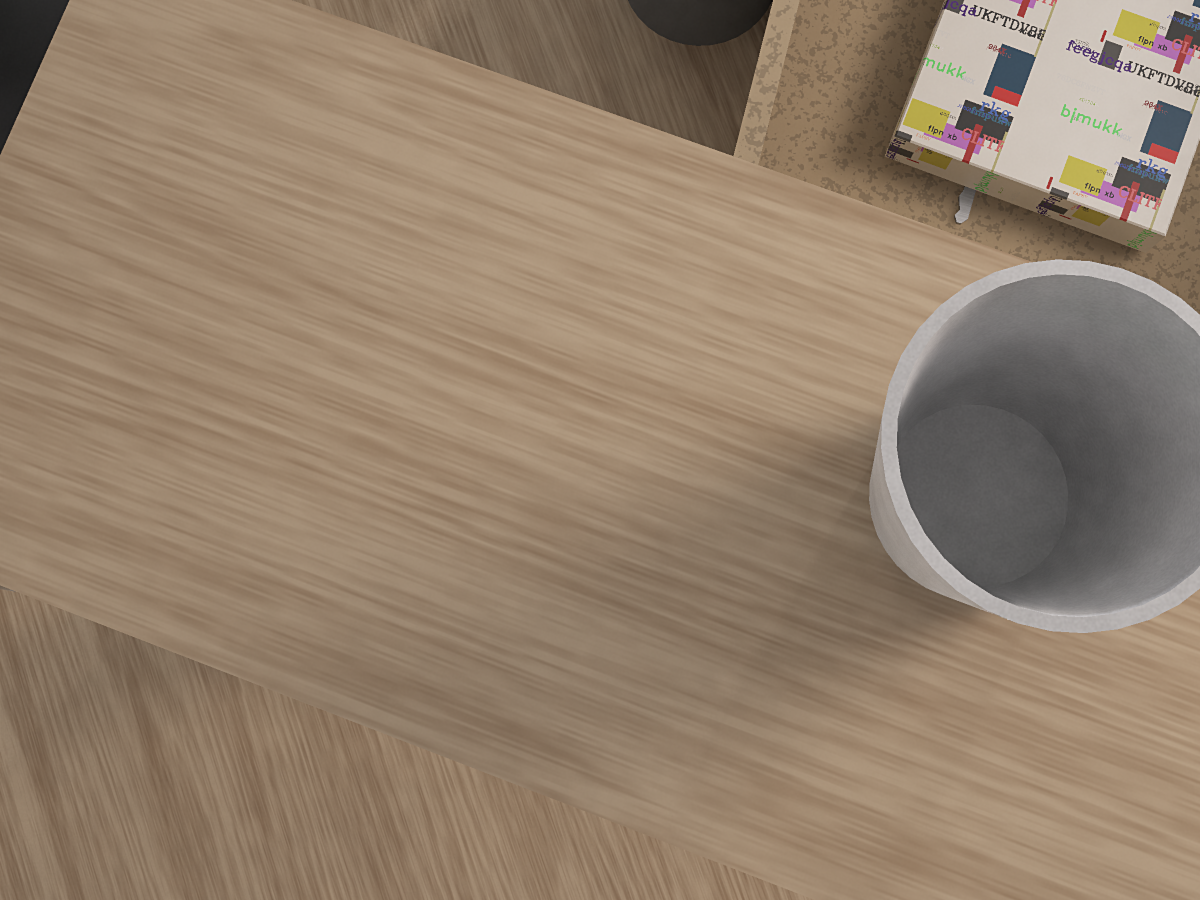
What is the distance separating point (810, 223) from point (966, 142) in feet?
1.050

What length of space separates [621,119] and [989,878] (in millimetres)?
209

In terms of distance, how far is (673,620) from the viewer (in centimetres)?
38.5

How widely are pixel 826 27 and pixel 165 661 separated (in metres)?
0.419

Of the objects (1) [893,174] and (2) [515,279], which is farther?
(1) [893,174]

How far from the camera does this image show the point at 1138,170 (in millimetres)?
687

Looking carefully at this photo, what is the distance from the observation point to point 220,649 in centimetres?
38.6

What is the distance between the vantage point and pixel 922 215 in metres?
0.718

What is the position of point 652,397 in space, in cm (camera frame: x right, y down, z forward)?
(1.3, -1.3, 39.3)

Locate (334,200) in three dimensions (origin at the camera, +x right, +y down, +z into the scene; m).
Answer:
(-0.068, -0.064, 0.403)

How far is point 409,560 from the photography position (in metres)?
0.388

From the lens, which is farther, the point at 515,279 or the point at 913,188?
the point at 913,188

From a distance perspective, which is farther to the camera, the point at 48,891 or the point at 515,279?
the point at 48,891

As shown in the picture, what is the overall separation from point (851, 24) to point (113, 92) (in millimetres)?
420

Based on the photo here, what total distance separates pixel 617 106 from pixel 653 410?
14.59 inches

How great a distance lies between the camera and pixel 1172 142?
689 mm

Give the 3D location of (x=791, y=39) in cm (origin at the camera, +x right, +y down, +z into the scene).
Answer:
(8.9, -19.2, 73.2)

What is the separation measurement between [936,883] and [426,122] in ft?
0.748

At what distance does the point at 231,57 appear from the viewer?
0.409m

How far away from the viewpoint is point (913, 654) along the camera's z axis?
0.383m

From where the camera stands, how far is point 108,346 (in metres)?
0.398
